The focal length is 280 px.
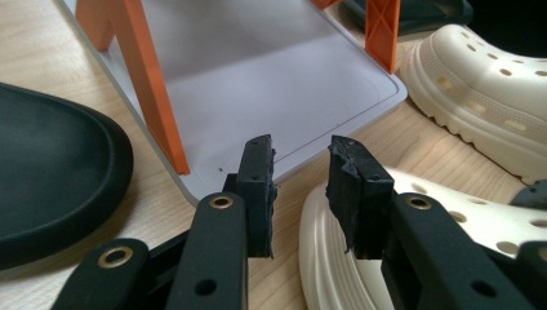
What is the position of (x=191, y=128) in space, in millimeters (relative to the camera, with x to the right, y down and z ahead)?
(-53, -17, 182)

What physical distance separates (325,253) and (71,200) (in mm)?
123

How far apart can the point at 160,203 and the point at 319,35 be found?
0.745 ft

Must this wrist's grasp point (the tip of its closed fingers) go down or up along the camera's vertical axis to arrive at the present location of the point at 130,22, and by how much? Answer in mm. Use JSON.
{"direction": "up", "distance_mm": 59}

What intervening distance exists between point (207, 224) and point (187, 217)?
103 mm

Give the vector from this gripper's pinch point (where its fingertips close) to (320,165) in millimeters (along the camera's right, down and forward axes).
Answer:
(25, 6, 99)

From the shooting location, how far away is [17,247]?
0.111 metres

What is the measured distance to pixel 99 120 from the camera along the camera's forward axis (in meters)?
0.147

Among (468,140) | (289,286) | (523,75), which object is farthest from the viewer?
(468,140)

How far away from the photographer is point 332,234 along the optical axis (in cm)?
14.8

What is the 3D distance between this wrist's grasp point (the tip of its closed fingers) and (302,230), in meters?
0.066

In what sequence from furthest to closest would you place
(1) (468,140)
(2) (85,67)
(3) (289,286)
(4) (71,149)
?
(1) (468,140) > (2) (85,67) > (3) (289,286) > (4) (71,149)

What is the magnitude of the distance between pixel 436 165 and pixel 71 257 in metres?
0.275

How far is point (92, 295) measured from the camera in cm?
4.9

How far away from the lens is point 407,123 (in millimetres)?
273

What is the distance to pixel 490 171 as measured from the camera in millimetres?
274

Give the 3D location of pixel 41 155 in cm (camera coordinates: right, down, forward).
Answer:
(-10.9, 0.0, 13.0)

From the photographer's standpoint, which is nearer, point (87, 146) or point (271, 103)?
point (87, 146)

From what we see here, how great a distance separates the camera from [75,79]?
18.4 centimetres

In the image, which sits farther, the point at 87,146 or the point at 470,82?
the point at 470,82

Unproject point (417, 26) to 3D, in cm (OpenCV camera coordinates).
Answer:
(19.0, -17.0, 36.7)

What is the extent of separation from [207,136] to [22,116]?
92 millimetres

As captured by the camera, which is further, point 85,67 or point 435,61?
point 435,61

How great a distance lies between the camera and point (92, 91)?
0.184m

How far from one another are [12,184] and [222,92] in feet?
0.422

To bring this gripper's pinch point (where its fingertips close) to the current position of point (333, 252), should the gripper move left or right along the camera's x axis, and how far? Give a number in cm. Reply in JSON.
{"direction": "right", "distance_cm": 2.1}

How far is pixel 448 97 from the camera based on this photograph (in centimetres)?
27.1
